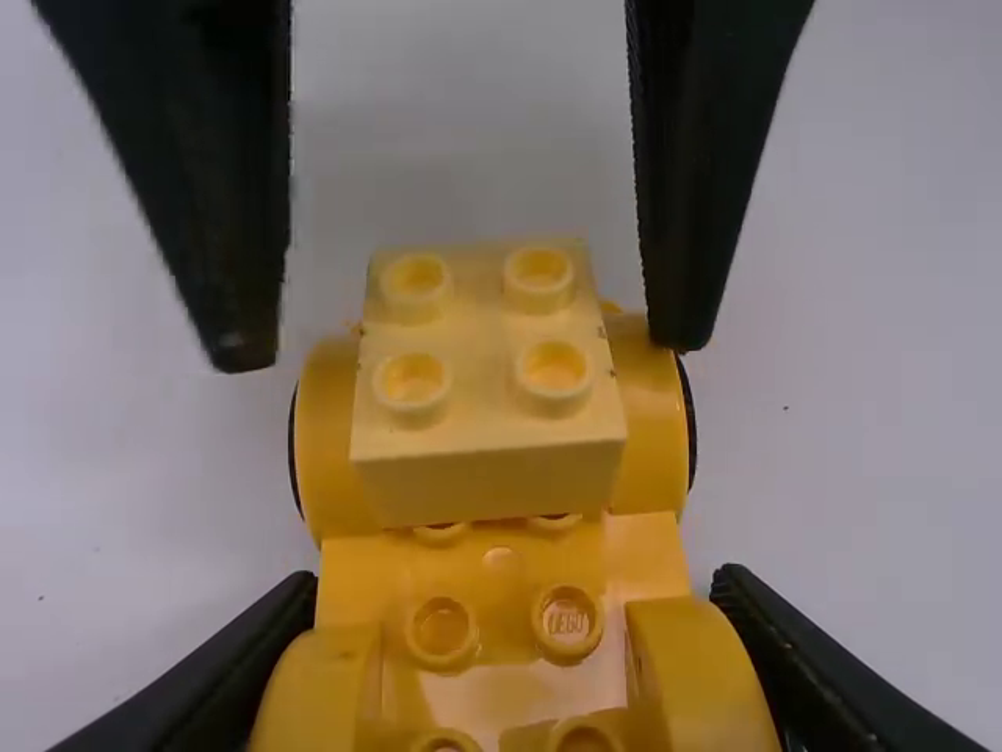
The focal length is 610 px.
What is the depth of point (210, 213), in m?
0.07
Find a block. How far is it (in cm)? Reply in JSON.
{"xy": [489, 415], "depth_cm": 7.2}
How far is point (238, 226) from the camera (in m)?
0.07
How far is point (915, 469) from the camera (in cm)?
11.3
